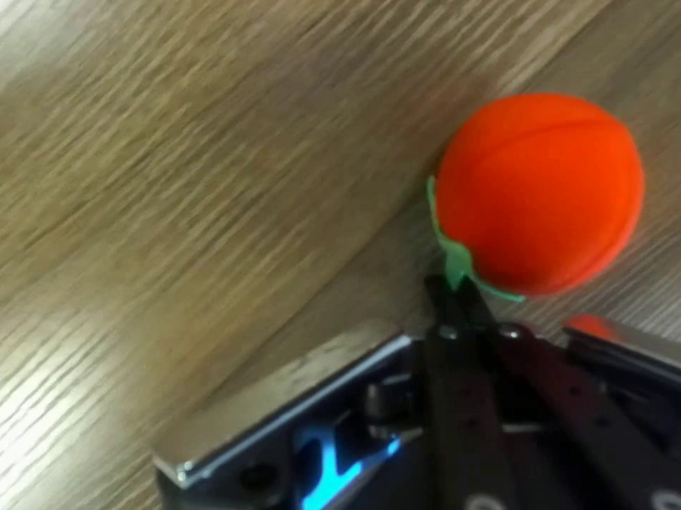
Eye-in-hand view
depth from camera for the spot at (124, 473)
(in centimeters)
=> 18.7 centimeters
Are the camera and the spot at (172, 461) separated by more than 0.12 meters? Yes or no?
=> no
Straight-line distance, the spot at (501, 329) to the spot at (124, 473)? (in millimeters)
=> 143 millimeters
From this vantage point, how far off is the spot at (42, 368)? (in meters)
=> 0.166 meters
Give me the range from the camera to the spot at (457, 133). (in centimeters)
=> 15.2 centimeters
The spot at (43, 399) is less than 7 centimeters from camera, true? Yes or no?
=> no
